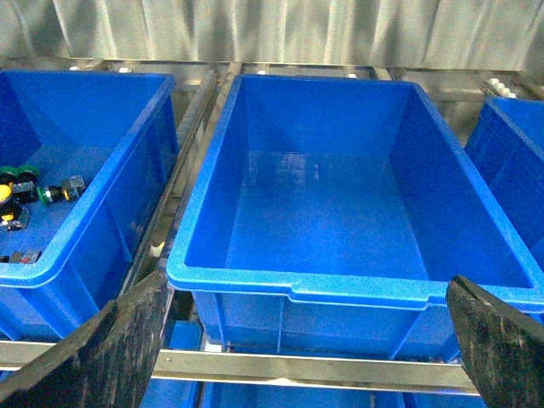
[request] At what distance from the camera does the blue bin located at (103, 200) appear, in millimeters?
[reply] 399 millimeters
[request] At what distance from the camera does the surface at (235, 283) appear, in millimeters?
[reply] 305 millimeters
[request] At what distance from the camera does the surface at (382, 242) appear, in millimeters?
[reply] 575 millimeters
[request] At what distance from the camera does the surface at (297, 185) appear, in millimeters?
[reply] 693 millimeters
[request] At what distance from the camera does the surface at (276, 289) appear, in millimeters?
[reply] 306 millimeters
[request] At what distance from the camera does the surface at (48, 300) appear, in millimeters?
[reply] 347 millimeters
